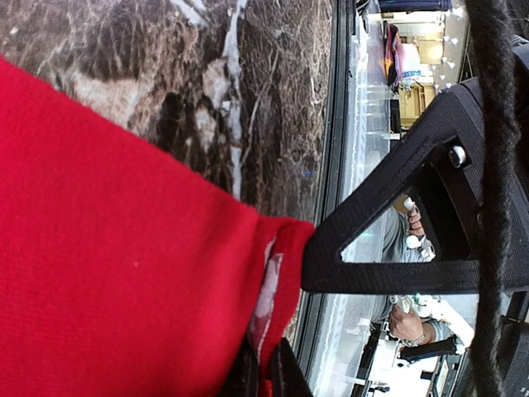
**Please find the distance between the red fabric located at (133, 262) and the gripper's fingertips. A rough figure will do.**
0.06 m.

